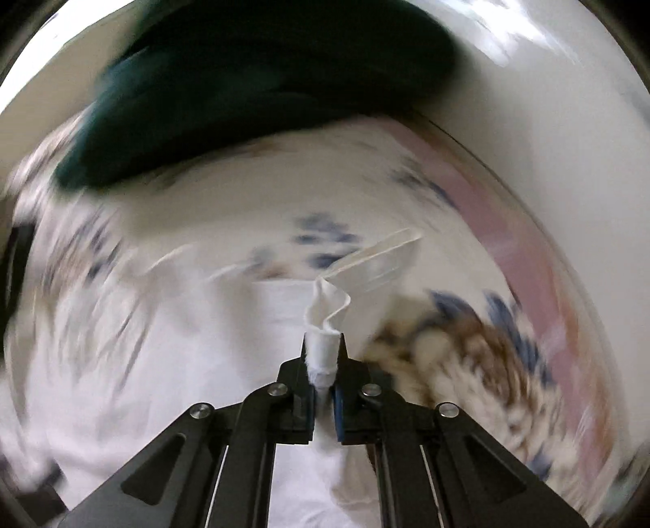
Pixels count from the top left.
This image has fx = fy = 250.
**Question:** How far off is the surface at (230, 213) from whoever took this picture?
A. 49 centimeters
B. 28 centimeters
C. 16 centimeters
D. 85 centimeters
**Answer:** B

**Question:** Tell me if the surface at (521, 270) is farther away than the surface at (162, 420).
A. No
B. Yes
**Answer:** B

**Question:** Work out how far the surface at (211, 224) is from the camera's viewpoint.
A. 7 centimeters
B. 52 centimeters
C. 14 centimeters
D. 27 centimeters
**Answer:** D

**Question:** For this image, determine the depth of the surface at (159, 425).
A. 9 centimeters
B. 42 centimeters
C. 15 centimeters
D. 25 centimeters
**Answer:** C

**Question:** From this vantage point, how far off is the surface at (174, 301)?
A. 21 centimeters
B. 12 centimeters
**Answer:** A

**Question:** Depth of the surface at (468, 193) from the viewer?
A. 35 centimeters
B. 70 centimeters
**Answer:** A

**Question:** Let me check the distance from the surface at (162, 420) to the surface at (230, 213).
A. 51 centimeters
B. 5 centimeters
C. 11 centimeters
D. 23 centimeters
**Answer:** D

